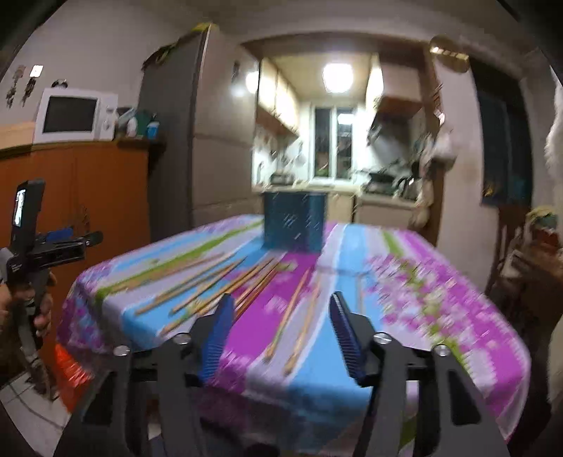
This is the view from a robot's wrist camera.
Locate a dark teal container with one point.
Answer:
(293, 221)
